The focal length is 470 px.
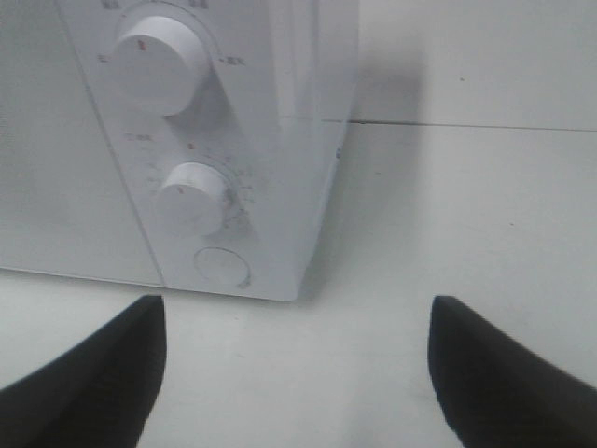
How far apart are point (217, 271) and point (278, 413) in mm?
91

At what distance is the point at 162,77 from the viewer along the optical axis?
19.0 centimetres

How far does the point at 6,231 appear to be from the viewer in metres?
0.314

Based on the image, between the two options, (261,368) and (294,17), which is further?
(261,368)

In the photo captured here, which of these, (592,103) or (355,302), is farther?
(592,103)

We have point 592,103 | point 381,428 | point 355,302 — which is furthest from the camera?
point 592,103

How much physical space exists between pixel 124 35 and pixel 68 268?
20.4 cm

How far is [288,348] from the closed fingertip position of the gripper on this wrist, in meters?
0.186

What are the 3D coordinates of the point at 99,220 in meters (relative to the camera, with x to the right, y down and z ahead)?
(-0.122, 0.009, 0.287)

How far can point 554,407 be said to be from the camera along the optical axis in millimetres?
72

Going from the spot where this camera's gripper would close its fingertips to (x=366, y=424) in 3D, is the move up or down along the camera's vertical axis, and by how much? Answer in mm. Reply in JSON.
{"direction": "down", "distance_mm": 88}

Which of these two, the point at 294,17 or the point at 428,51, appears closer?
the point at 294,17

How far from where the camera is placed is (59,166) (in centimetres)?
26.3

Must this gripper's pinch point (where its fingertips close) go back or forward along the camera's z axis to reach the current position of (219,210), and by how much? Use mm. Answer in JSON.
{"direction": "forward", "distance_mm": 114}

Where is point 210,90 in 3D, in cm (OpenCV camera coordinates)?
(-4.0, -5.2, 20.8)

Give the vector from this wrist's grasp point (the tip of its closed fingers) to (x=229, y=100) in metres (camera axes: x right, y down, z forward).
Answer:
(-0.031, -0.079, 0.090)

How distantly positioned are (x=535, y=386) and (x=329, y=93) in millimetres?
290

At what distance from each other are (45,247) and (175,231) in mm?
107

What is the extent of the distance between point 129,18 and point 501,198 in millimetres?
320

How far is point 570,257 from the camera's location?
0.341m

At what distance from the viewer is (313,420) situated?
261mm

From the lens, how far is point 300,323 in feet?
1.018

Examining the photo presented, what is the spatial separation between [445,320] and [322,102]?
0.227 m

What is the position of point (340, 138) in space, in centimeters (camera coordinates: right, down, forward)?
(3.8, -6.2, 42.5)

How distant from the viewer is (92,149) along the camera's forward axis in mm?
248

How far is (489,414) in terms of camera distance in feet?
0.298

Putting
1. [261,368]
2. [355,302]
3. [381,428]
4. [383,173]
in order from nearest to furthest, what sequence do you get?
[381,428]
[261,368]
[355,302]
[383,173]
